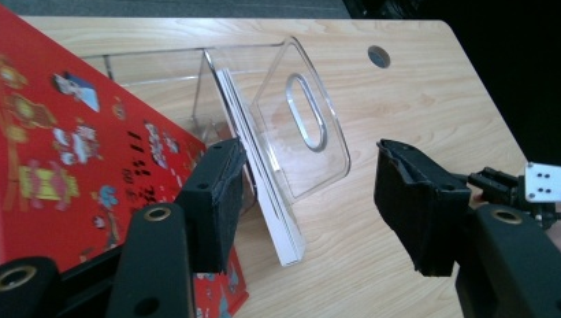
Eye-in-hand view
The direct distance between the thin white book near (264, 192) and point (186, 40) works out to 28.5 centimetres.
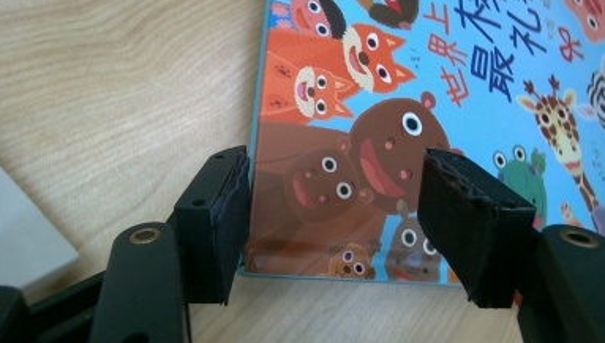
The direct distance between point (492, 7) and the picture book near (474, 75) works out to 4.8 centimetres.
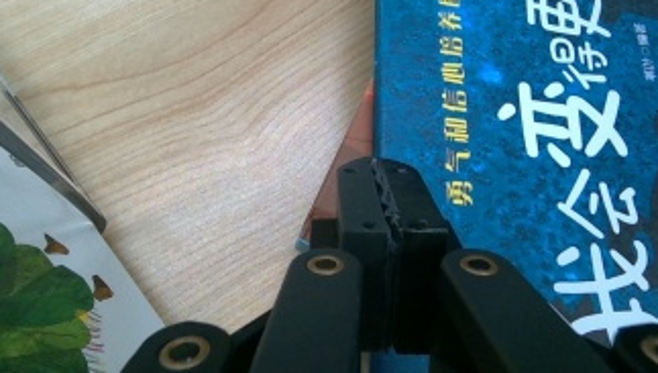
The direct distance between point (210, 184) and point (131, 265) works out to 3.3 centimetres.
